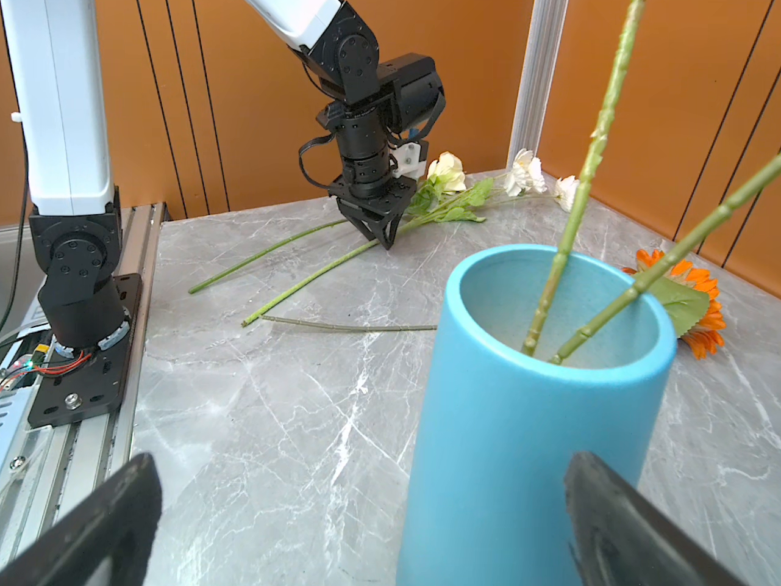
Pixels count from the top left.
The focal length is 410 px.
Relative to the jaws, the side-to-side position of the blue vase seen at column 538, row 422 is 5.2 centimeters to the right.
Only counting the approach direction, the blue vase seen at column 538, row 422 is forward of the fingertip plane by 2.1 centimeters.
